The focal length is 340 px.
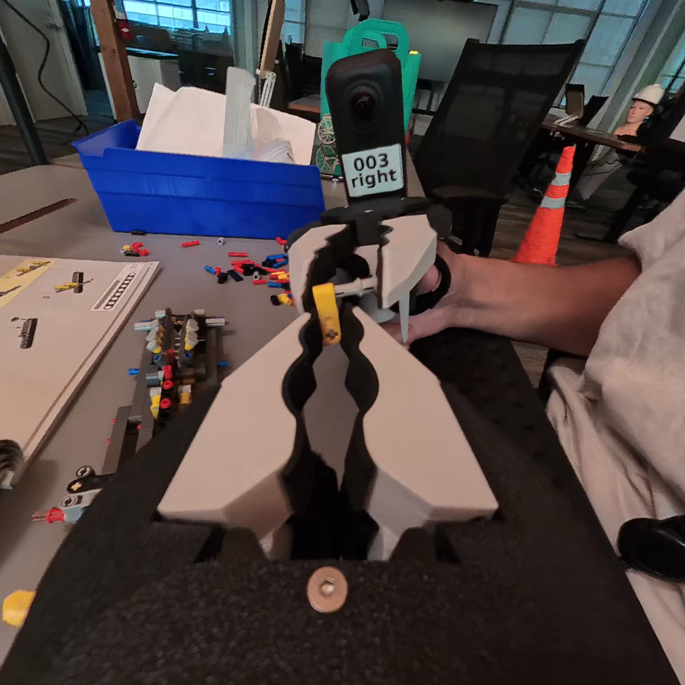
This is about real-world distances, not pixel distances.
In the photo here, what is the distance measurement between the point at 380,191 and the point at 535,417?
0.199 meters

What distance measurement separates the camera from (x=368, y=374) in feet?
0.331

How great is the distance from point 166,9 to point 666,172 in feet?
21.867

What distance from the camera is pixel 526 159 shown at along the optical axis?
171.25 inches

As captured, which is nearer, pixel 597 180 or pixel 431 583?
pixel 431 583

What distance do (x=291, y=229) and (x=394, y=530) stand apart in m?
0.465

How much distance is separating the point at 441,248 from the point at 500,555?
0.700 ft

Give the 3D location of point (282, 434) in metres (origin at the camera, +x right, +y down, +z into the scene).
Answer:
(-0.014, 0.022, 0.079)

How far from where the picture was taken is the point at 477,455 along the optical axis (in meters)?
0.075

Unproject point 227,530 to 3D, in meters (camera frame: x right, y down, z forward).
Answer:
(-0.021, 0.035, 0.060)

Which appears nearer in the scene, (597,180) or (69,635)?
(69,635)

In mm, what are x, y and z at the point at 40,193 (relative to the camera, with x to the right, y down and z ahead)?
(-474, -232, 527)

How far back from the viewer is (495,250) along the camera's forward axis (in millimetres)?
2605

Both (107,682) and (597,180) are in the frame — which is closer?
(107,682)

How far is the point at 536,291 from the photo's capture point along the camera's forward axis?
306 millimetres

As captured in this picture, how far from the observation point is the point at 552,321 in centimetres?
30.9

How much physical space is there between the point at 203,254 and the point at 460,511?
0.439m

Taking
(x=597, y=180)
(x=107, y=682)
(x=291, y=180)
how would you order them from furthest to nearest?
(x=597, y=180) > (x=291, y=180) > (x=107, y=682)

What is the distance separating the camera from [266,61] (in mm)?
1249

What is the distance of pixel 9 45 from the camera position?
3.580 metres

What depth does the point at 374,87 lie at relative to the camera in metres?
0.205

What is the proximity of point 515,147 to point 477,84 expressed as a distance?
310 mm

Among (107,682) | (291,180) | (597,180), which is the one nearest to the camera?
(107,682)
